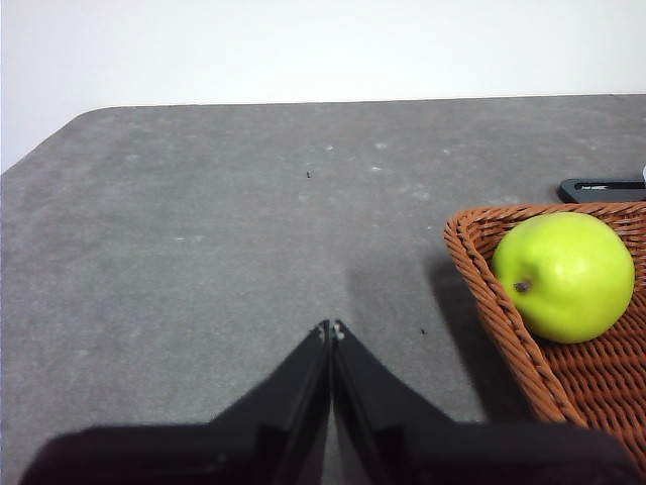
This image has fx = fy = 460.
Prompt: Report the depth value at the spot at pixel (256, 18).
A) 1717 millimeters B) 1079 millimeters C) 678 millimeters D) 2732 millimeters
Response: C

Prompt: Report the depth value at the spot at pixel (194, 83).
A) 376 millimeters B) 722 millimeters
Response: B

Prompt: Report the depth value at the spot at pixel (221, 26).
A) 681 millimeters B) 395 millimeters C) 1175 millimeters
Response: A

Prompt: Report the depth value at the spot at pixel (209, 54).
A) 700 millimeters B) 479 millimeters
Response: A

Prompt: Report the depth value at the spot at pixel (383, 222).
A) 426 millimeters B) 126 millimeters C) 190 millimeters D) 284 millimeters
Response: A

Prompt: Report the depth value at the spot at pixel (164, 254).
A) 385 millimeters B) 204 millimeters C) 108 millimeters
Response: A

